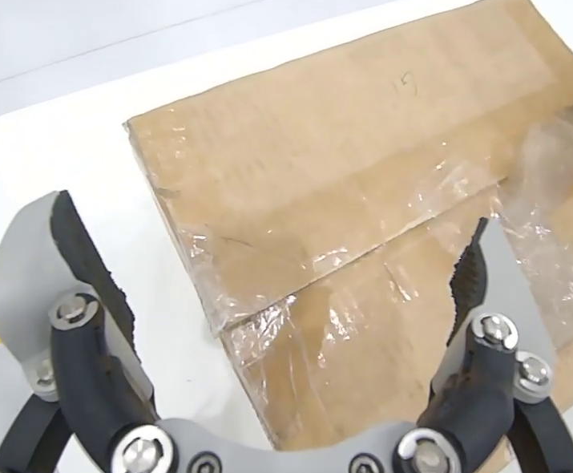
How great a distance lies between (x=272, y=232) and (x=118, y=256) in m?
0.197

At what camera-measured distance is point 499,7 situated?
0.262m

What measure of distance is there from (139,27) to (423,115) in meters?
1.156

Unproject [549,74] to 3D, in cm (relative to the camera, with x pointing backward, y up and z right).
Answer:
(-24.9, 11.0, 18.0)

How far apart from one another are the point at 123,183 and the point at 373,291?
25.6 centimetres

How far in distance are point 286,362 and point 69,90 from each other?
3.689 ft

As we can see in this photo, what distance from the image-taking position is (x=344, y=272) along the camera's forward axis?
188mm

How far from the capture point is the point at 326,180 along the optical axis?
20.0cm

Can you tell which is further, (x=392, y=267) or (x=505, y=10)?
(x=505, y=10)

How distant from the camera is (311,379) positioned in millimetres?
175

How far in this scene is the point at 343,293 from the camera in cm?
18.6

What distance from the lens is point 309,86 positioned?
215mm

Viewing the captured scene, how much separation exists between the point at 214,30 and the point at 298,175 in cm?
112.8

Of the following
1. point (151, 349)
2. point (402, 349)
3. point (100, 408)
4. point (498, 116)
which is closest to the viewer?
point (100, 408)

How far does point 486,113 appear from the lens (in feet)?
0.751

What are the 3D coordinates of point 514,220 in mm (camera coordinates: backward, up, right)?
(-215, 9, 129)

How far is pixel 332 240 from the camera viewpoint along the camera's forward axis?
192mm

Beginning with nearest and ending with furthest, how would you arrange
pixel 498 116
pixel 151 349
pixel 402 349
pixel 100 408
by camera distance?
pixel 100 408, pixel 402 349, pixel 498 116, pixel 151 349

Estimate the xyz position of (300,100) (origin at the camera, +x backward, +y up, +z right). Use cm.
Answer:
(-21.2, 7.7, 0.8)

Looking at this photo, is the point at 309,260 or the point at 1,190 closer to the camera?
the point at 309,260

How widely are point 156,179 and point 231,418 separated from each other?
0.215m

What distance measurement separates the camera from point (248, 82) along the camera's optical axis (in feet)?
0.691

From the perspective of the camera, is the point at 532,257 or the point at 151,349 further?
the point at 151,349
